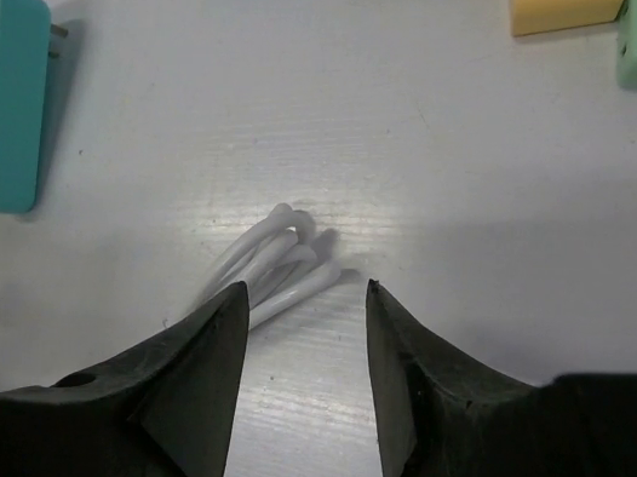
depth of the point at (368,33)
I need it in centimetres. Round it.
25 cm
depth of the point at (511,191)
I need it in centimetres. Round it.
21 cm
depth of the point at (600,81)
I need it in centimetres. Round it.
21 cm
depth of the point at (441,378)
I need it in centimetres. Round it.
8 cm
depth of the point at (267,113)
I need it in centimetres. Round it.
26 cm
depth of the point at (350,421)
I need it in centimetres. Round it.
23 cm
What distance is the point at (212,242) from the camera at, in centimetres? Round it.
26 cm
